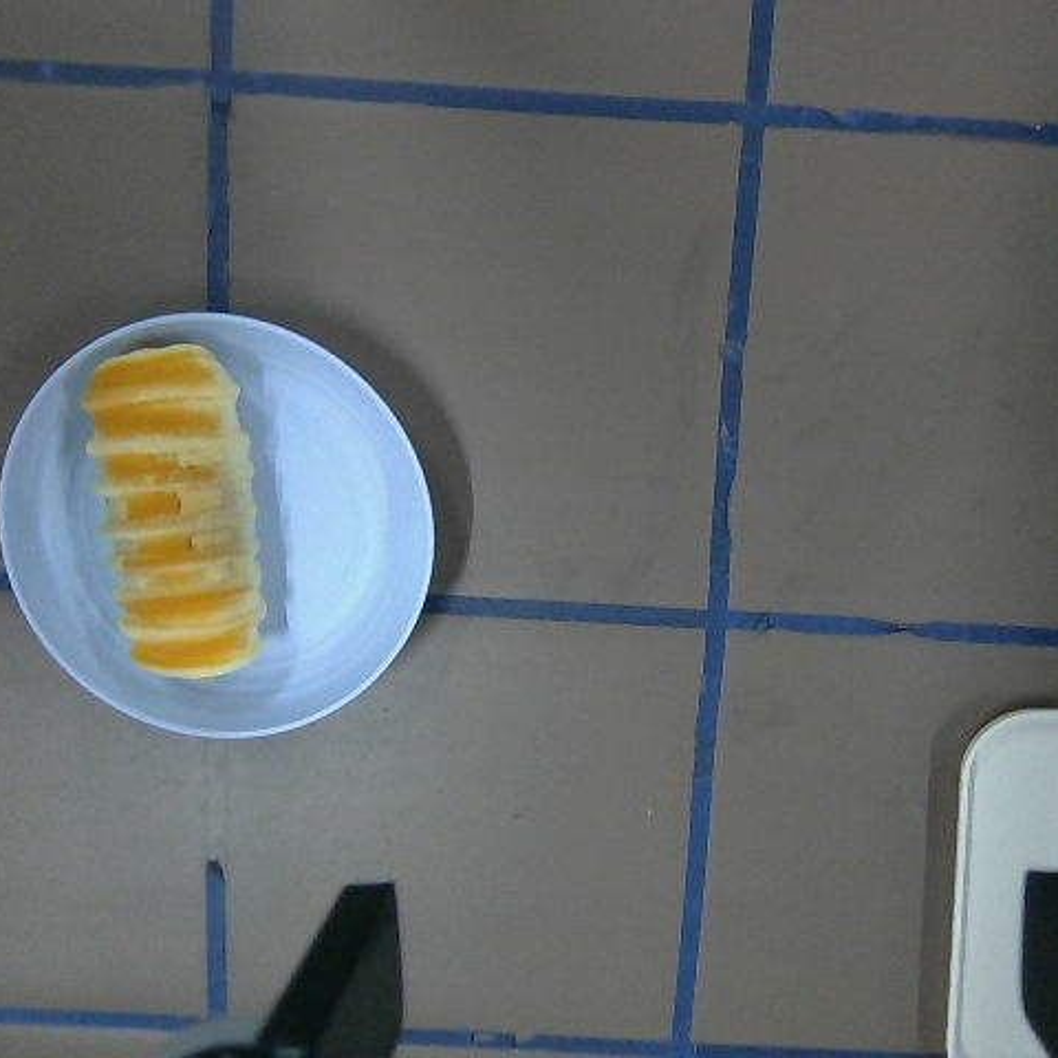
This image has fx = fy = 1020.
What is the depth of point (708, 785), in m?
0.52
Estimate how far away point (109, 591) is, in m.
0.50
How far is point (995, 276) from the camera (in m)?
0.48
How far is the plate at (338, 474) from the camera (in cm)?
46.3
